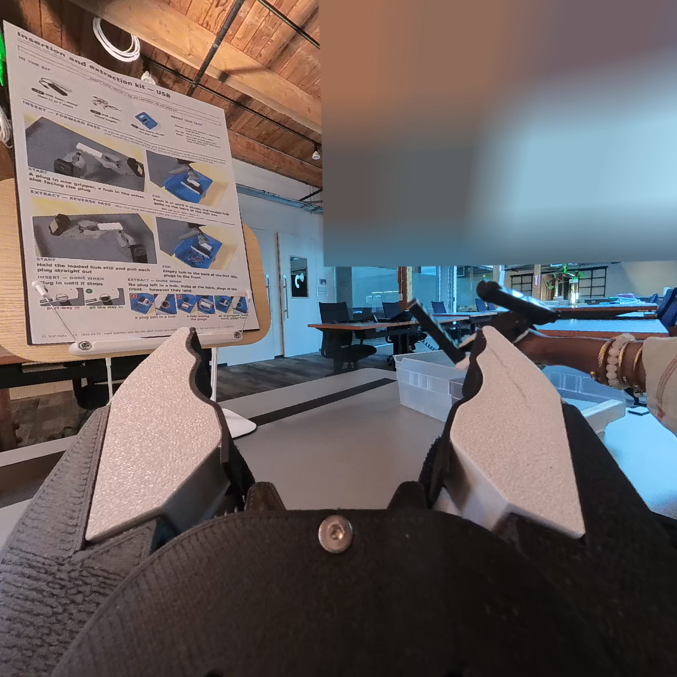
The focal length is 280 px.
<question>Tell me how much more distant the surface at (145, 130) is than the surface at (203, 428). Answer in meters. No need to be exact. Just the number.</question>
<answer>0.39</answer>
<question>Tell me how much more distant the surface at (347, 352) is than the surface at (587, 538). Answer in meters. No need to be exact. Just the number.</question>
<answer>3.06</answer>
<question>Now find how far the surface at (587, 538) is from the surface at (145, 130). Answer in meters. No need to be exact. Just the number.</question>
<answer>0.66</answer>
<question>What distance separates the surface at (113, 77) from the camera, in meters? No need to be exact. Just the number.</question>
<answer>0.45</answer>
<question>Could you estimate how far the surface at (182, 227) is from the camera, in meters? No need to be exact. Just the number.</question>
<answer>0.46</answer>
<question>Please tell me the depth of the surface at (187, 173) as seen from the camera. Answer in meters. No need to be exact. Just the number.</question>
<answer>0.49</answer>
